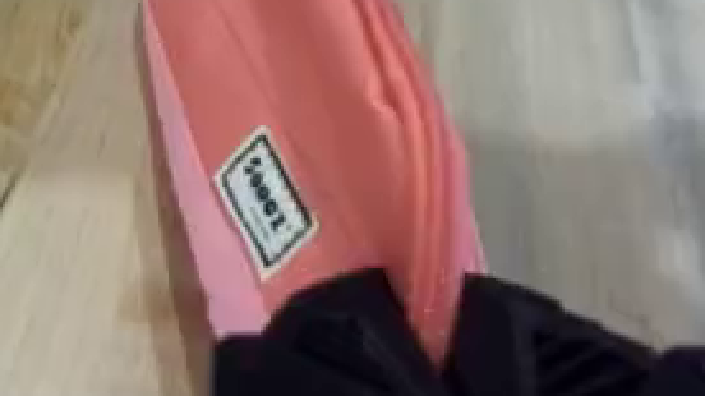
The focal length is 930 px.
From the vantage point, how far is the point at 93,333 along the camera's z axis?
0.836ft

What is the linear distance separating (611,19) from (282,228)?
27.9 centimetres

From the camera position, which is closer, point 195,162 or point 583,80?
point 195,162

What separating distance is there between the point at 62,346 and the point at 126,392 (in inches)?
0.89

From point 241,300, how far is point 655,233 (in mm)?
191

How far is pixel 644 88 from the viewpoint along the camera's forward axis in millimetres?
417

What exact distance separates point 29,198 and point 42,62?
0.211ft

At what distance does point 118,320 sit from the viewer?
26.1 centimetres

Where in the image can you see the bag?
[305,90]

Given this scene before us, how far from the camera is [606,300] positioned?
12.87 inches

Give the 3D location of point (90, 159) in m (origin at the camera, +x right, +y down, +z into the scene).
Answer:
(-0.086, -0.013, 0.297)

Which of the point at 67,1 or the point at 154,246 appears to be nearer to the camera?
the point at 154,246

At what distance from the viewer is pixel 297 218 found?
212mm

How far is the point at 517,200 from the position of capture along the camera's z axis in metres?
0.346

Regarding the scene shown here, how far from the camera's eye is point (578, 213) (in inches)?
13.85

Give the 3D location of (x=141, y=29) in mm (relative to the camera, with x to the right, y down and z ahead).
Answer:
(-80, -64, 348)

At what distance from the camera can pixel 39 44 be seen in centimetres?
32.6
